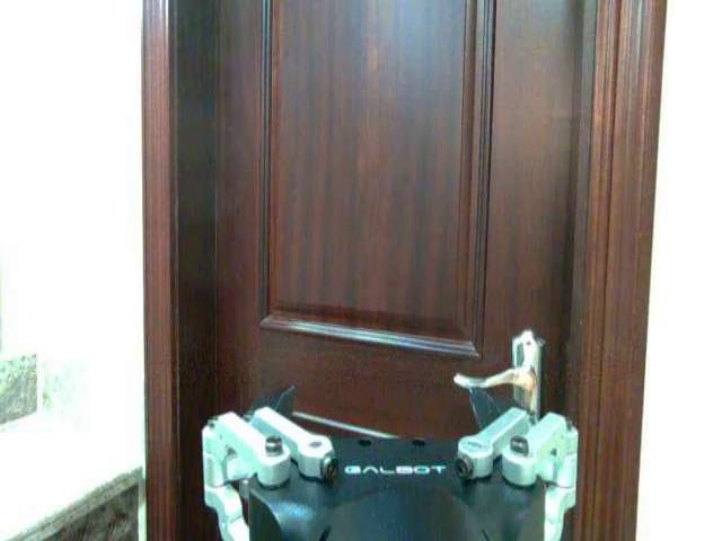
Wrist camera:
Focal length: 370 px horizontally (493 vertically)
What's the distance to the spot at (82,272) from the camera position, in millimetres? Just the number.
833

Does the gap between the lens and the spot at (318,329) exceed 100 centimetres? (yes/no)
No.

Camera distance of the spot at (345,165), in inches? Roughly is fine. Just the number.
27

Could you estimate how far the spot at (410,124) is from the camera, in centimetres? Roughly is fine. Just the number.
64

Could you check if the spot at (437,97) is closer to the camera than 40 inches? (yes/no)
Yes.

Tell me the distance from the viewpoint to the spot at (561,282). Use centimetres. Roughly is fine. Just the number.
55

